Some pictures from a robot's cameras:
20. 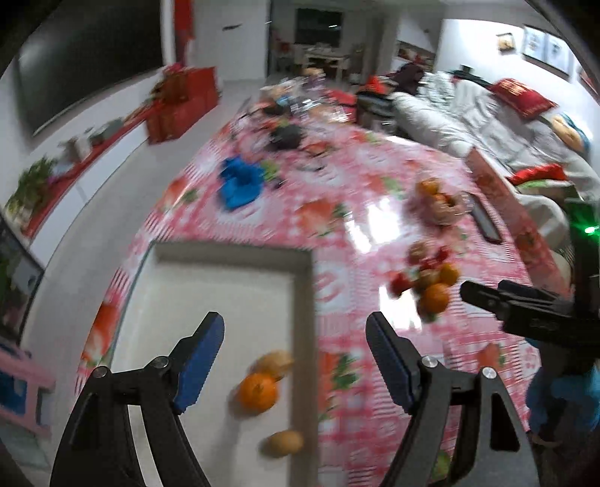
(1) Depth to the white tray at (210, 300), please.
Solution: About 25cm
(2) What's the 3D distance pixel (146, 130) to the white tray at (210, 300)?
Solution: About 216cm
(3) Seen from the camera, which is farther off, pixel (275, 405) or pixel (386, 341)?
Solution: Pixel (275, 405)
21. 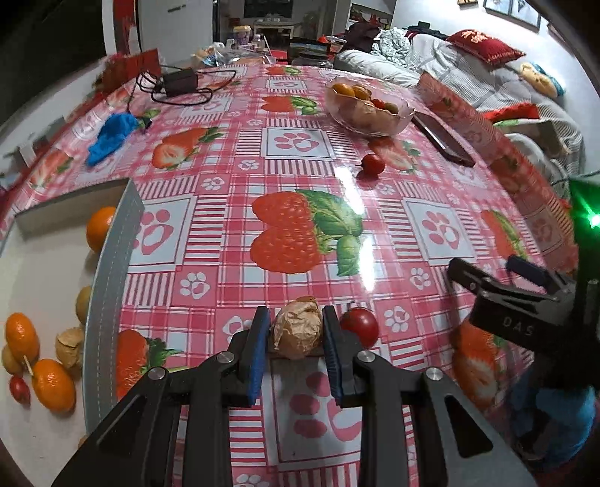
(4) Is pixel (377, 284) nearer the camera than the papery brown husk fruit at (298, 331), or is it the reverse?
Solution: The papery brown husk fruit at (298, 331)
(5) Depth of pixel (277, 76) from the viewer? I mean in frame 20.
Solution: About 388cm
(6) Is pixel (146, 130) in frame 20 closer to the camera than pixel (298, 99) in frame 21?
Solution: No
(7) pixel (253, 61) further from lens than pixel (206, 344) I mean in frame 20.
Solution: Yes
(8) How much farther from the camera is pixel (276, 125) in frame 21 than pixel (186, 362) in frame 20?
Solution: 17cm
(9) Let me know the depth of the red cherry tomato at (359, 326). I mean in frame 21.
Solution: About 11cm
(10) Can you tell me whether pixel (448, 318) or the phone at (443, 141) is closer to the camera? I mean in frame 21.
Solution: Pixel (448, 318)
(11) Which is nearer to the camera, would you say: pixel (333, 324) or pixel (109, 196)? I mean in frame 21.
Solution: Pixel (333, 324)
